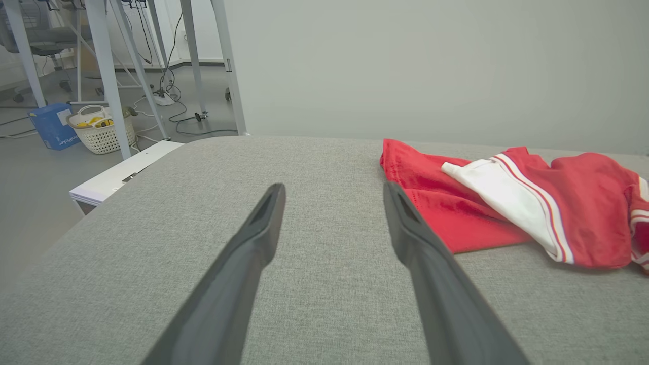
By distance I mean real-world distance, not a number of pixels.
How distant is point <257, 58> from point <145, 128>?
115.2 centimetres
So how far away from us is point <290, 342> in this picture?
17.9 centimetres
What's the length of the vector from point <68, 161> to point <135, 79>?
153.6 centimetres
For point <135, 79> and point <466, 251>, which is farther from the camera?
Point <135, 79>
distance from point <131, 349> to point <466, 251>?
29.2 centimetres
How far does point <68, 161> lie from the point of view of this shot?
112.0 centimetres
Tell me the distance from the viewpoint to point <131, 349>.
17.5 centimetres
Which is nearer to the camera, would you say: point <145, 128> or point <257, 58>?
Point <257, 58>
